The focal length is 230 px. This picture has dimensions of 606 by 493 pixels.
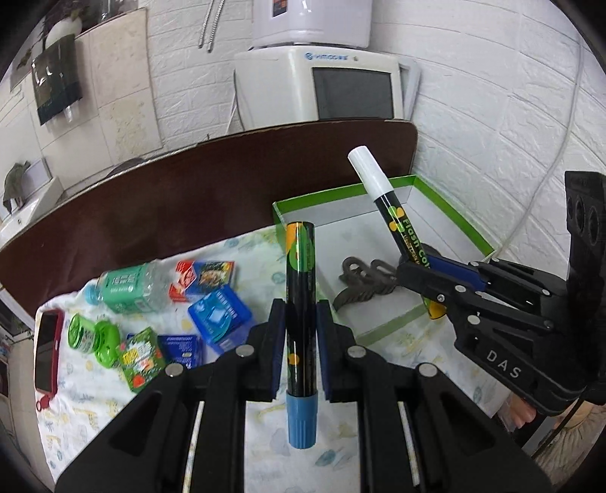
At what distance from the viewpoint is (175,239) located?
29.4cm

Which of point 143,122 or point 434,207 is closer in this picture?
point 434,207

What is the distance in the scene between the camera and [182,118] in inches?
23.44

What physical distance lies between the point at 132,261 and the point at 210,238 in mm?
132

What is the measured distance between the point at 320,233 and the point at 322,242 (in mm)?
19

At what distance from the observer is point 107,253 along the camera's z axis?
0.809 feet

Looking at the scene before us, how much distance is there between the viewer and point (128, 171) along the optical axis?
201mm

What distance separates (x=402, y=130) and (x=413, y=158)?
0.075m

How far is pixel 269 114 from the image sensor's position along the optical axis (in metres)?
0.389

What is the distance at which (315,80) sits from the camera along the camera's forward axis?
27.4cm

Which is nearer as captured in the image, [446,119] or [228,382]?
[228,382]

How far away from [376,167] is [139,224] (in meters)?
0.288

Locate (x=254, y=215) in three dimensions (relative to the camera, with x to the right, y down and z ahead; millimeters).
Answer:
(-72, -46, 329)

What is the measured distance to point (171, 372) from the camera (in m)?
0.062

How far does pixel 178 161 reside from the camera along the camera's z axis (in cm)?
22.6

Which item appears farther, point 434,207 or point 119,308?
point 434,207

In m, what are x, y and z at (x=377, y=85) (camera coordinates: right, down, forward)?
(0.126, -0.279, 0.313)

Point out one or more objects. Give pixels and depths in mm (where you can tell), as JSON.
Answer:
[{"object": "printed cloth", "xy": [94, 383]}, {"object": "brown hair clip", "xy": [364, 280], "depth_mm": 277}]
